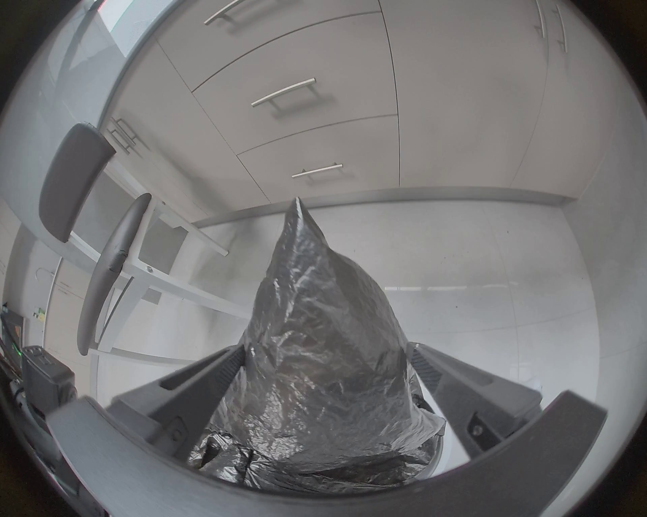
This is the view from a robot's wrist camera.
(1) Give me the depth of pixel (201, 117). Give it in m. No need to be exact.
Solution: 0.32 m.
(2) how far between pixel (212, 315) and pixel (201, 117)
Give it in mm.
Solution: 682 mm.
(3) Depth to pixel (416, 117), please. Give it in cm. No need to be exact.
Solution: 29 cm.
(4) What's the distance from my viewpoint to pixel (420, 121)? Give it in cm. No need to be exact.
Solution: 30 cm.
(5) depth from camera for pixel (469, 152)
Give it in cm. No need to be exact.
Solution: 32 cm.
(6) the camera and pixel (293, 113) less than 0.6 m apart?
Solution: Yes.
